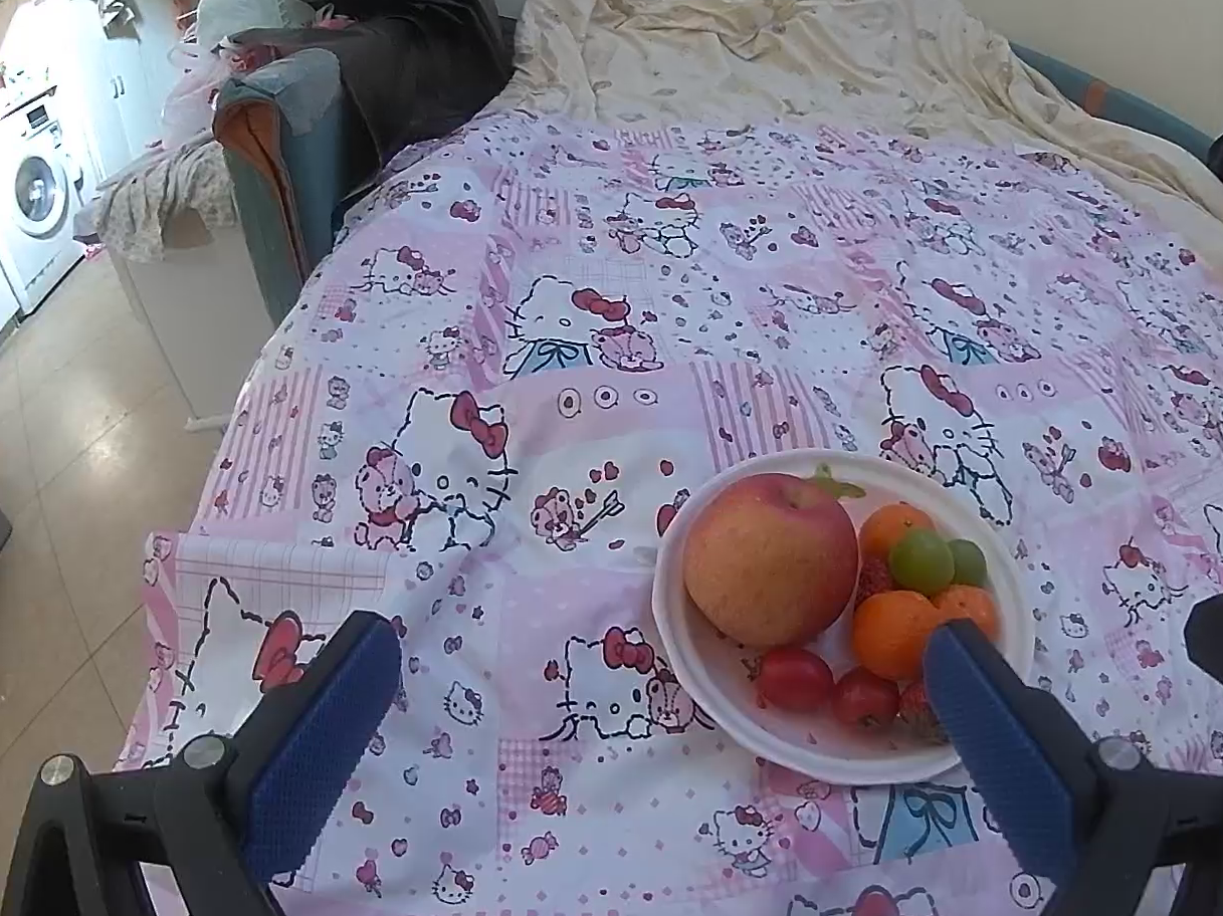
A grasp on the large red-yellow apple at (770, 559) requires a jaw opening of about 8 cm.
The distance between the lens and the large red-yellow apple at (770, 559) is 25 cm.
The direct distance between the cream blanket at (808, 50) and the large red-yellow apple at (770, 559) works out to 136 cm.
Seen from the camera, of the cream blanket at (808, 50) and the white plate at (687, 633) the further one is the cream blanket.
